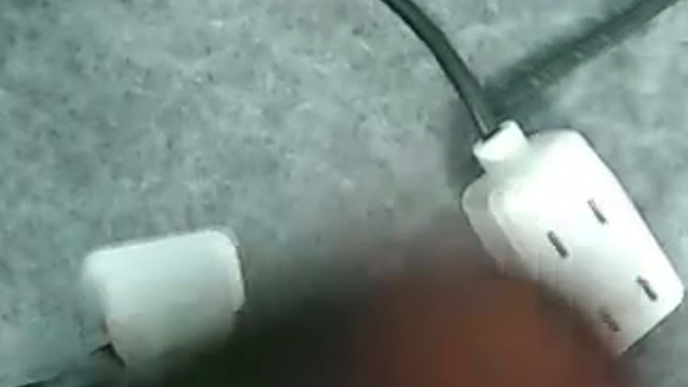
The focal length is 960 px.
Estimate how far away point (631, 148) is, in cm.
22.6
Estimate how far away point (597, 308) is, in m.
0.213
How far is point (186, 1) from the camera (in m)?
0.224
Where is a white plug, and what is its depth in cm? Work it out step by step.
Location: (548, 210)
Edges: (492, 137), (646, 334)
Size in the image = √((646 − 492)² + (334 − 137)²) = 250 px
Actual size ≈ 5.5 cm
Depth = focal length × actual size / size in the image = 960 × 5.5 / 250 = 21.1 cm
